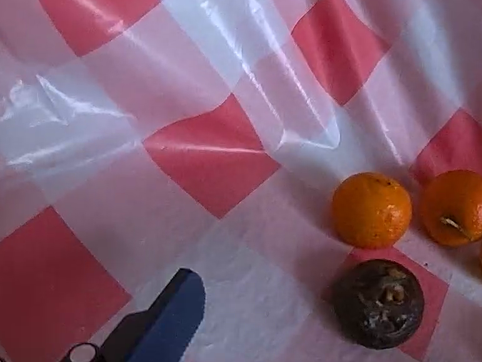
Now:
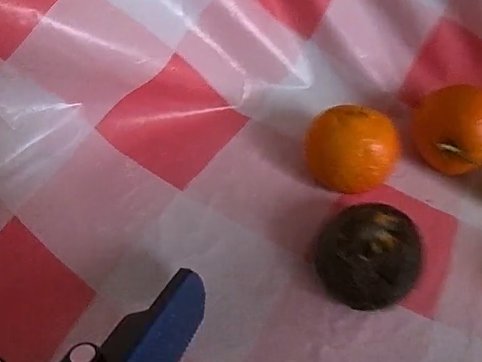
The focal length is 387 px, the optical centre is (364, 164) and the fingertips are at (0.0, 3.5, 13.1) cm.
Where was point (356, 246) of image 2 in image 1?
[374, 293]
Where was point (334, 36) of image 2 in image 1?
[365, 108]
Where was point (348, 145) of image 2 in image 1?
[375, 208]
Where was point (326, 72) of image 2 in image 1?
[350, 139]
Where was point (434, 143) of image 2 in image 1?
[439, 216]
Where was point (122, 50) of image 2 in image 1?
[187, 79]
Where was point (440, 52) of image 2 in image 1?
[451, 140]
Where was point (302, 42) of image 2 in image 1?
[337, 107]
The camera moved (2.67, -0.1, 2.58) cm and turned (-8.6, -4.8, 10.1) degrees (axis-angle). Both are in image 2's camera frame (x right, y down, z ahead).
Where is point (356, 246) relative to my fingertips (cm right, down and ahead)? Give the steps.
In image 1: (374, 293)
Lens distortion: small
With the camera's turn undone = (374, 293) rotated by (8.6, 4.8, -10.1) degrees = (422, 226)
Disparity in x = 422 − 356 = 66 px
Pixels from centre = 422 − 364 = 58 px
Depth = (focal length × move right − pixels from centre × move ahead) / disparity = (387 × 2.67 − 58 × 2.58) / 66 = (1033.29 − 149.64) / 66 = 883.65 / 66 = 13.4 cm
Right of the camera = (x − centre x) × depth / focal length = (356 − 364) × 13.4 / 387 = -0.3 cm
Down from the camera = (y − centre y) × depth / focal length = (246 − 164) × 13.4 / 387 = 2.8 cm
Offset = (right, down, depth) − fingertips = (-0.3, 2.8, 13.4) − (0.0, 3.5, 13.1) = (-0.3, -0.7, 0.3) cm
Would the fingertips close on that exact spot? yes
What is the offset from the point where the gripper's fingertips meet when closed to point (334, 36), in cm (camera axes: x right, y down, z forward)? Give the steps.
In image 1: (365, 108)
Lens distortion: small
With the camera's turn undone = (365, 108) rotated by (8.6, 4.8, -10.1) degrees = (383, 45)
Disparity in x = 383 − 334 = 49 px
Pixels from centre = 383 − 364 = 19 px
Depth = (focal length × move right − pixels from centre × move ahead) / disparity = (387 × 2.67 − 19 × 2.58) / 49 = (1033.29 − 49.02) / 49 = 984.27 / 49 = 20.1 cm
Right of the camera ≈ -1.6 cm
Down from the camera ≈ -6.9 cm
Offset = (right, down, depth) − fingertips = (-1.6, -6.9, 20.1) − (0.0, 3.5, 13.1) = (-1.6, -10.4, 7.0) cm
Would the fingertips close on that exact spot? no
